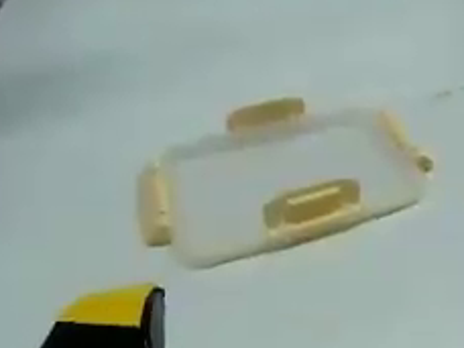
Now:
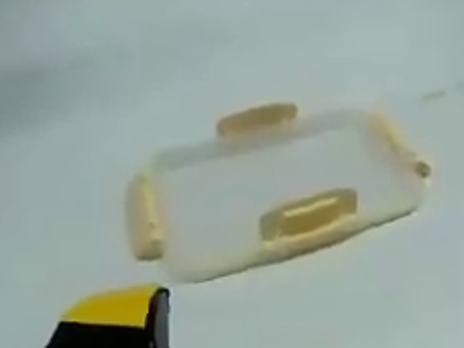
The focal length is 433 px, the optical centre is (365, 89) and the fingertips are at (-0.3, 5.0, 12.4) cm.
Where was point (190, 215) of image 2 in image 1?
[199, 204]
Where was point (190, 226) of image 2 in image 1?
[198, 215]
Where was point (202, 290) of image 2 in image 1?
[208, 275]
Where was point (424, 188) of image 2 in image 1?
[426, 181]
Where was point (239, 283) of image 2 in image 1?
[244, 270]
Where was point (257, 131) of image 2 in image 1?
[265, 126]
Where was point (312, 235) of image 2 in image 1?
[316, 223]
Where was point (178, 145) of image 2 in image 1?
[188, 139]
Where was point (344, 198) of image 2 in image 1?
[346, 188]
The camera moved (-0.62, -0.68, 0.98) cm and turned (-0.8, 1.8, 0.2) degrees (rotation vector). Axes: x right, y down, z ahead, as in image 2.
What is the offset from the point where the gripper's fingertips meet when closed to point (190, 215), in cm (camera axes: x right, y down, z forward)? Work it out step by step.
Match in image 1: (199, 204)
Lens distortion: too large to triangulate
Depth by eye ≈ 25.4 cm
Right of the camera ≈ -11.3 cm
Down from the camera ≈ 8.1 cm
Offset = (right, down, depth) - fingertips = (-11.3, 8.1, 25.4) - (-0.3, 5.0, 12.4) = (-11.0, 3.1, 13.0) cm
Would closing now pinch that exact spot? no
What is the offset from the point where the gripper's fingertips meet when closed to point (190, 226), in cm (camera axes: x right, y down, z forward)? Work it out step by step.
Match in image 1: (198, 215)
Lens distortion: too large to triangulate
Depth by eye ≈ 24.6 cm
Right of the camera ≈ -11.0 cm
Down from the camera ≈ 8.6 cm
Offset = (right, down, depth) - fingertips = (-11.0, 8.6, 24.6) - (-0.3, 5.0, 12.4) = (-10.7, 3.6, 12.2) cm
Would closing now pinch that exact spot? no
